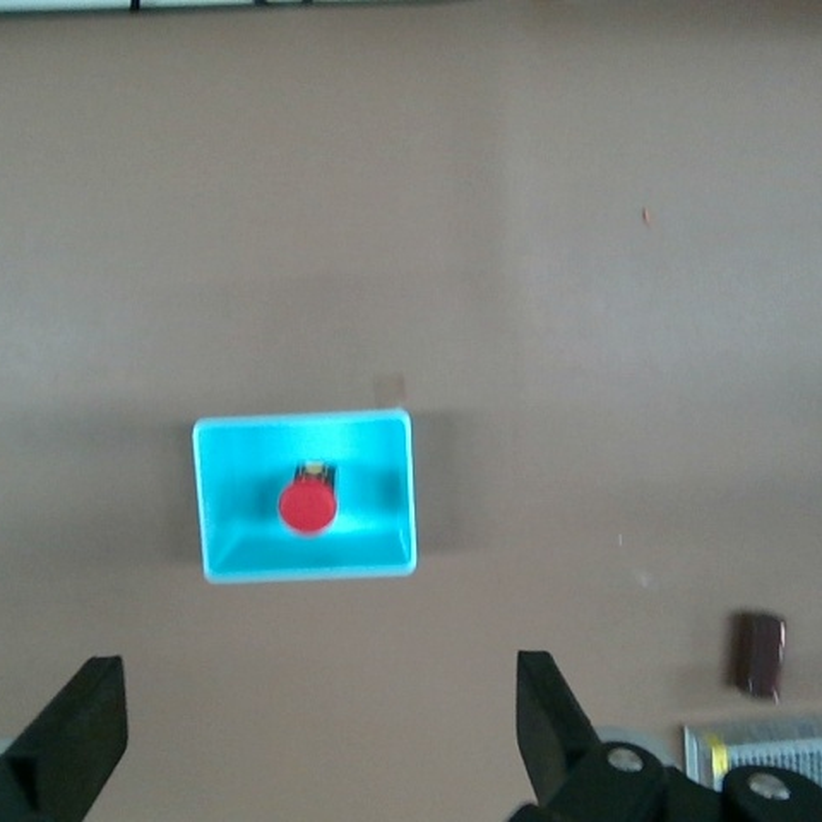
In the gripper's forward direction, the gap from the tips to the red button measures 0.272 metres.
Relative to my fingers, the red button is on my left.
